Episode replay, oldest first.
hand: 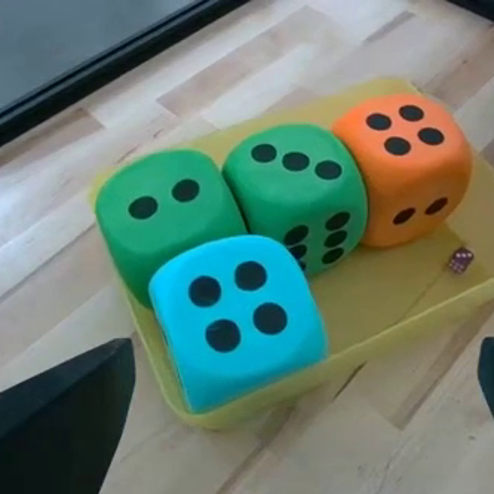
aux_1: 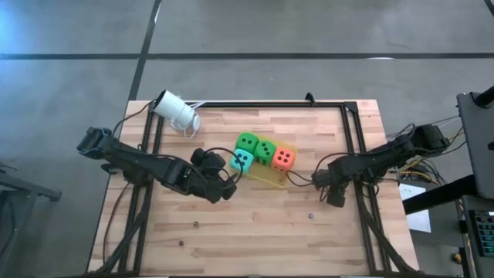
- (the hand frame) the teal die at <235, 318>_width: 3.0 inches.
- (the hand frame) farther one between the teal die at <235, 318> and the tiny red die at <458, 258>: The tiny red die.
